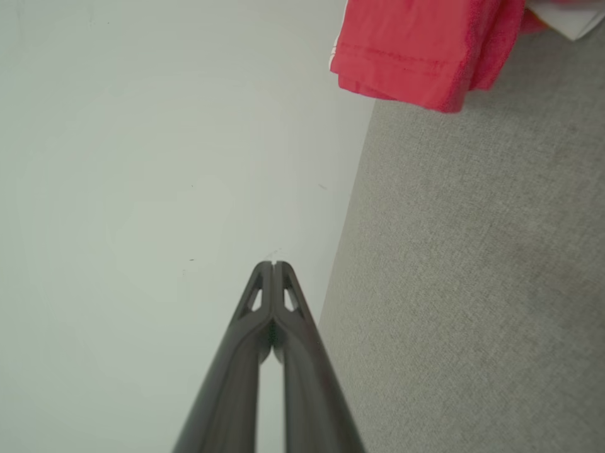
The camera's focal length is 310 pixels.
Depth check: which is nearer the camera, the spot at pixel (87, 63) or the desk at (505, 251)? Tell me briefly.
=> Looks like the desk at (505, 251).
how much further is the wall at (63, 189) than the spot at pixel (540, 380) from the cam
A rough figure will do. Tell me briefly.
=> Looks like 283mm.
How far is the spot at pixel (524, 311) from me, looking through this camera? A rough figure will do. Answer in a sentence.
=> It's 151mm away.
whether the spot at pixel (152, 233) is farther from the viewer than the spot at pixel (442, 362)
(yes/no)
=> yes
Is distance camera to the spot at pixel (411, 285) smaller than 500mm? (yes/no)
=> yes
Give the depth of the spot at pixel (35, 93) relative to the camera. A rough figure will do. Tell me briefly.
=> Looks like 385mm.
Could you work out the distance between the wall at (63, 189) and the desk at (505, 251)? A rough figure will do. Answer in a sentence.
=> That's roughly 521mm.
